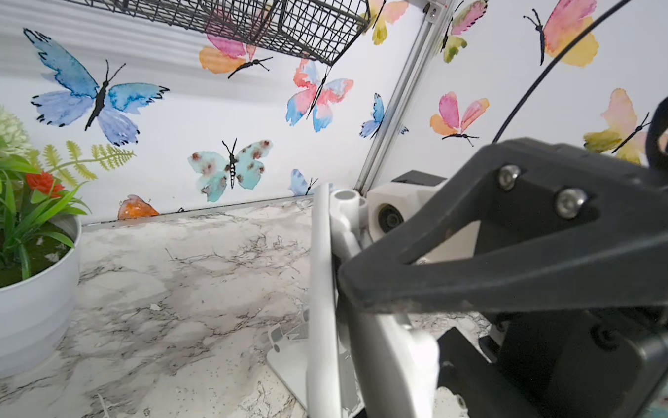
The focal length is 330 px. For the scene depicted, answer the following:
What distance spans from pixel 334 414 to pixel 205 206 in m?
0.549

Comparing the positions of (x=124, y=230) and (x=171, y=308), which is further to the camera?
(x=124, y=230)

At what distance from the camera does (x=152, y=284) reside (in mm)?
391

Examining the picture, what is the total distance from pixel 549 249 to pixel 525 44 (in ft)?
2.192

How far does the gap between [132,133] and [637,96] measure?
2.355ft

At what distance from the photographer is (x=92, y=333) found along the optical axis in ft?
1.039

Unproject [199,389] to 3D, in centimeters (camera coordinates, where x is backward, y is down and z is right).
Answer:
(-31.2, 17.0, -13.5)

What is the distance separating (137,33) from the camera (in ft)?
1.291

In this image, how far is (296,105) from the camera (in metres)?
0.602

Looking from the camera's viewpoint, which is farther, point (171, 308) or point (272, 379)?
point (171, 308)

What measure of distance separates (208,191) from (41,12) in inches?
11.14

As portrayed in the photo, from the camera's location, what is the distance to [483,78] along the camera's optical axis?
2.190 ft

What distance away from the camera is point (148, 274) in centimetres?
40.0

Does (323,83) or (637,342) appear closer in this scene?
(637,342)

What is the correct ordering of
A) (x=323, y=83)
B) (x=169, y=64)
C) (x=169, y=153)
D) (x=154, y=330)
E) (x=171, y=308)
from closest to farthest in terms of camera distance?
1. (x=154, y=330)
2. (x=171, y=308)
3. (x=169, y=64)
4. (x=169, y=153)
5. (x=323, y=83)

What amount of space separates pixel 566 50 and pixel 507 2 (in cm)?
14.4

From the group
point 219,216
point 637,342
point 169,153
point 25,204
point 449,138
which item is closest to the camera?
point 637,342

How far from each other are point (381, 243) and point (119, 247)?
1.436ft

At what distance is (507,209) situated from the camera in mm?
99

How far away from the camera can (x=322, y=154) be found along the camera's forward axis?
2.343ft

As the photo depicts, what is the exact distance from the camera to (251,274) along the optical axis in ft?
1.535

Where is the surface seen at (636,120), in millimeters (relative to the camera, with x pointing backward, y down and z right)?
(-526, -121, 449)

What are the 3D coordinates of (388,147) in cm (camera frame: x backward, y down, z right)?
(-82.2, -13.2, 12.9)
